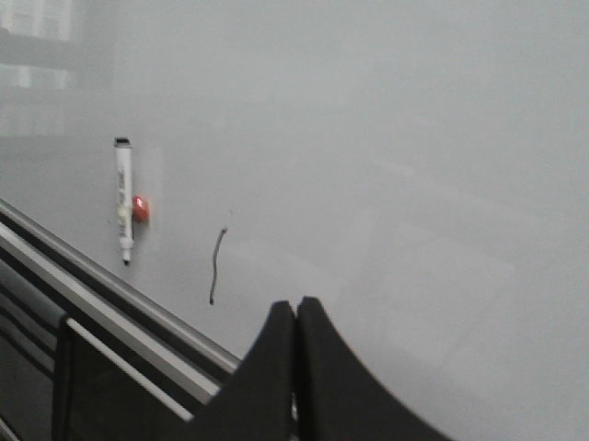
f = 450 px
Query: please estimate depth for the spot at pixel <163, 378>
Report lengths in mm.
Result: Approx. 513mm
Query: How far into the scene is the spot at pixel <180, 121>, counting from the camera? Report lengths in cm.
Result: Approx. 43cm
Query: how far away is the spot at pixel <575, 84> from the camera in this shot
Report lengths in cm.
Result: Approx. 25cm
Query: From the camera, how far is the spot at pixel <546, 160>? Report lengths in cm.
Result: Approx. 26cm
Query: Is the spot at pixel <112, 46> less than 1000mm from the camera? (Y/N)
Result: Y
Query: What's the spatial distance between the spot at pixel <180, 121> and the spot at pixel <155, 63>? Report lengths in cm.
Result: Approx. 6cm
